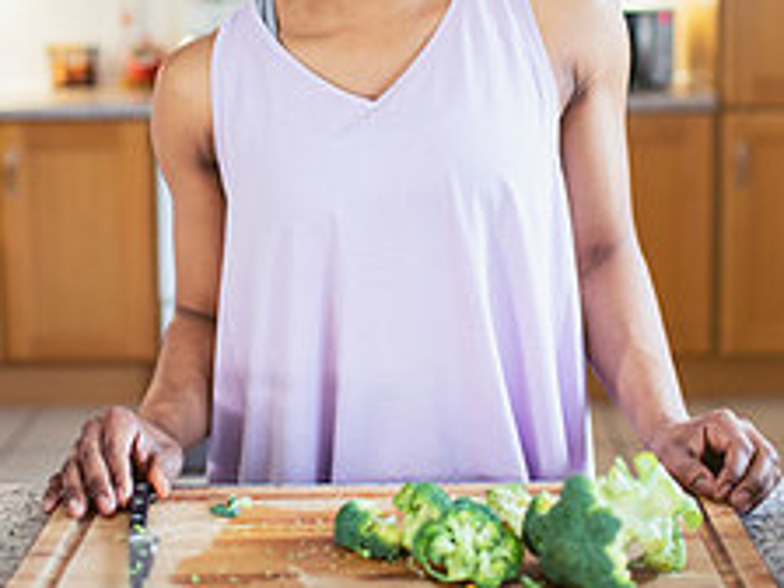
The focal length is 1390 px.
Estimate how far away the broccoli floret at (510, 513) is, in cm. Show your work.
Opposite edges: (520, 484), (520, 539)
Physical span ≈ 4.1 cm
Apparent span = 539 − 484 = 55 px
Depth = focal length × physical span ÷ apparent span = 1390 × 4.1 ÷ 55 = 103.6 cm
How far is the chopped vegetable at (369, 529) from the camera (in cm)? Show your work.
Opposite edges: (332, 533), (403, 534)
Physical span ≈ 5.1 cm
Apparent span = √((403 − 332)² + (534 − 533)²) = 71 px
Depth = focal length × physical span ÷ apparent span = 1390 × 5.1 ÷ 71 = 99.8 cm
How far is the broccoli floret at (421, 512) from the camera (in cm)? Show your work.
Opposite edges: (449, 492), (402, 544)
Physical span ≈ 5.0 cm
Apparent span = √((449 − 402)² + (544 − 492)²) = 70 px
Depth = focal length × physical span ÷ apparent span = 1390 × 5.0 ÷ 70 = 99.3 cm
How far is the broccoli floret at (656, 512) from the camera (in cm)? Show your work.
Opposite edges: (635, 454), (682, 570)
Physical span ≈ 8.7 cm
Apparent span = √((682 − 635)² + (570 − 454)²) = 125 px
Depth = focal length × physical span ÷ apparent span = 1390 × 8.7 ÷ 125 = 96.7 cm
